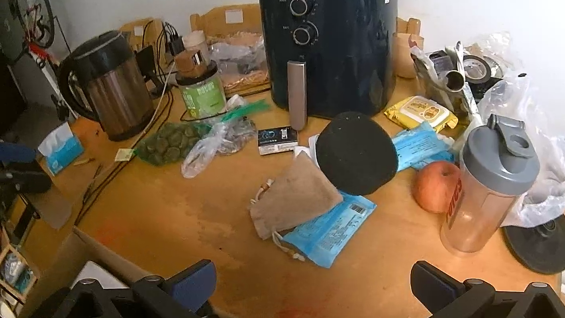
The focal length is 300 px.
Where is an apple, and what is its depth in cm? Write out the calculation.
Pixel: (436, 187)
Opposite edges: (430, 213), (440, 160)
Size in the image = √((440 - 430)² + (213 - 160)²) = 54 px
Physical size ≈ 7.6 cm
Distance = focal length × physical size / size in the image = 300 × 7.6 / 54 = 42.2 cm
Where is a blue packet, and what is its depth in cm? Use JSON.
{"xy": [330, 229], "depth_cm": 40.1}
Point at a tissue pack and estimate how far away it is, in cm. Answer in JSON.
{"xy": [59, 149], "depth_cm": 56.2}
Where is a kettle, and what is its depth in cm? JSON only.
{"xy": [109, 85], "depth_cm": 52.5}
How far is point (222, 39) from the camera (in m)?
0.793
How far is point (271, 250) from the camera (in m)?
0.402
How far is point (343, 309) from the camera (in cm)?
34.1
